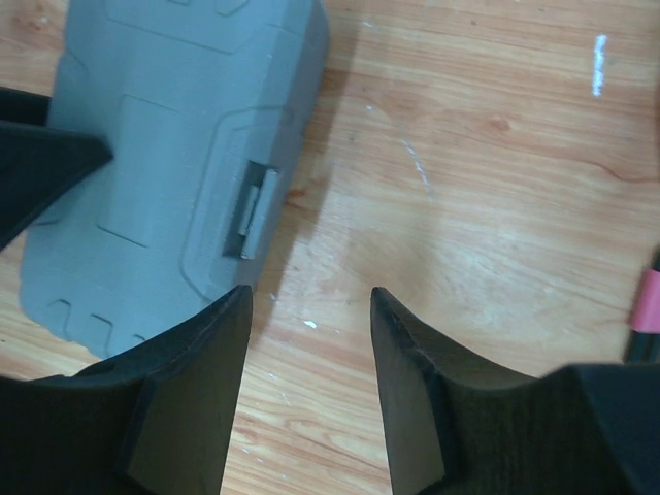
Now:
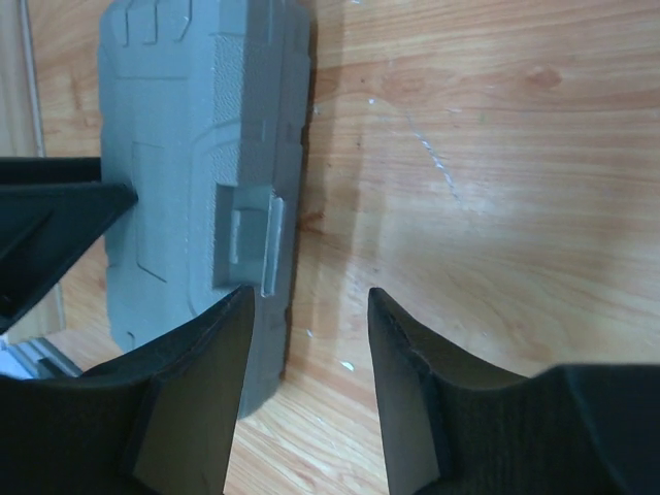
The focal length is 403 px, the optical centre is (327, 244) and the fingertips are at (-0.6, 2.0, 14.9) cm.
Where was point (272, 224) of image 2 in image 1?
[264, 196]
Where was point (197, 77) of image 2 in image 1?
[245, 57]
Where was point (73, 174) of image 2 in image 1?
[17, 113]
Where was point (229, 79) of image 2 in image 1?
[283, 70]
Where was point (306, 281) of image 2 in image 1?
[278, 249]
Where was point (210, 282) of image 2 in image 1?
[221, 250]
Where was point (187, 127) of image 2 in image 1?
[218, 99]
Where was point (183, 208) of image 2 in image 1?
[193, 176]
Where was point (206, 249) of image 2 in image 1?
[222, 218]
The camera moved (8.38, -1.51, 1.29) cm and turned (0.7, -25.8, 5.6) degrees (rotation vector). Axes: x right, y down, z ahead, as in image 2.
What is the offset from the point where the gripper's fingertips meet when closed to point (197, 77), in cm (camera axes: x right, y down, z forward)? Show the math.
Match in image 1: (245, 57)
Lens distortion: small
Corrected for the turn = (245, 57) rotated by (-0.7, 25.8, -5.6) degrees = (411, 63)
Parallax in x = 411 − 197 = 214 px
Pixels from centre = 411 − 327 = 84 px
Depth = (focal length × move right − pixels from centre × move ahead) / parallax = (403 × 8.38 − 84 × 1.29) / 214 = (3377.14 − 108.36) / 214 = 3268.78 / 214 = 15.3 cm
Right of the camera = (x − centre x) × depth / focal length = (197 − 327) × 15.3 / 403 = -4.9 cm
Down from the camera = (y − centre y) × depth / focal length = (77 − 244) × 15.3 / 403 = -6.3 cm
From the fingertips = (right, down, depth) − fingertips = (-4.9, -6.3, 15.3) − (-0.6, 2.0, 14.9) = (-4.3, -8.3, 0.4) cm
Would closing now pinch that exact spot? no
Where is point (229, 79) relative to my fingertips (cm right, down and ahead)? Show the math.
Match in image 1: (283, 70)
Lens distortion: small
Corrected for the turn = (283, 70) rotated by (-0.7, 25.8, -5.6) degrees = (452, 64)
Parallax in x = 452 − 229 = 223 px
Pixels from centre = 452 − 327 = 125 px
Depth = (focal length × move right − pixels from centre × move ahead) / parallax = (403 × 8.38 − 125 × 1.29) / 223 = (3377.14 − 161.25) / 223 = 3215.89 / 223 = 14.4 cm
Right of the camera = (x − centre x) × depth / focal length = (229 − 327) × 14.4 / 403 = -3.5 cm
Down from the camera = (y − centre y) × depth / focal length = (79 − 244) × 14.4 / 403 = -5.9 cm
From the fingertips = (right, down, depth) − fingertips = (-3.5, -5.9, 14.4) − (-0.6, 2.0, 14.9) = (-2.9, -7.9, -0.5) cm
Would closing now pinch that exact spot? no
